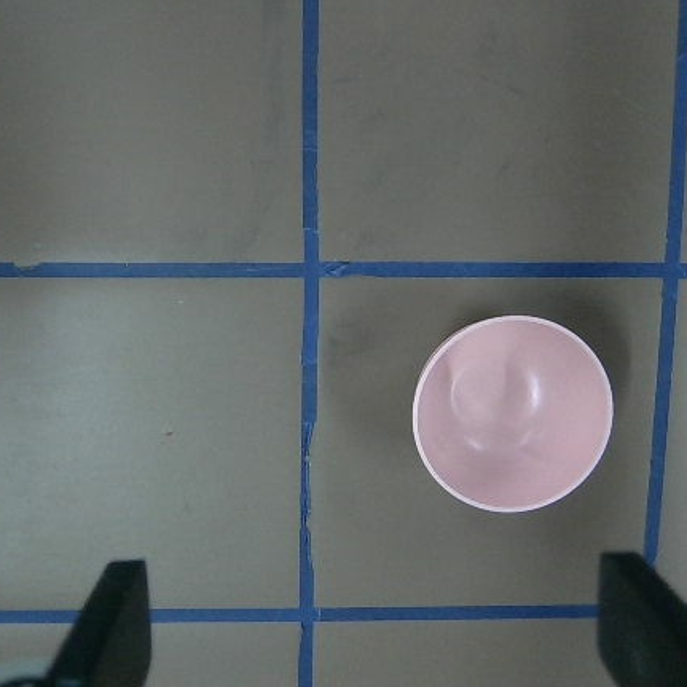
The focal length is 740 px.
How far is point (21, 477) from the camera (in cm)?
49.5
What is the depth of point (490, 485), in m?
0.47
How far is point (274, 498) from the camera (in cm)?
50.2
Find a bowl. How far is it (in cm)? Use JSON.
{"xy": [514, 392], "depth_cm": 49.1}
